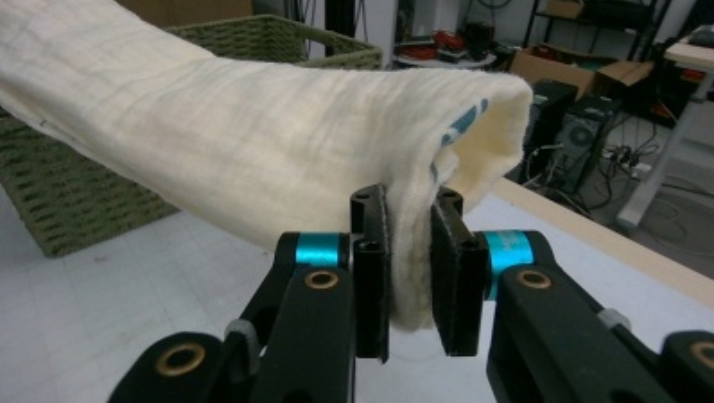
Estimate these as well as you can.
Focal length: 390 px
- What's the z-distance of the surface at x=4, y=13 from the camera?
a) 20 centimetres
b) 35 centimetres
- a)
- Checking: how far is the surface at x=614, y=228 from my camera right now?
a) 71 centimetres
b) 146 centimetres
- b)
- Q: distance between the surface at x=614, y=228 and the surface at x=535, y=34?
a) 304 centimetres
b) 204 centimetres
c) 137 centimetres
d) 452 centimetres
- b)
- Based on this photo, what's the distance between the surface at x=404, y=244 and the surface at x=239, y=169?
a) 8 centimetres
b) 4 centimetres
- a)
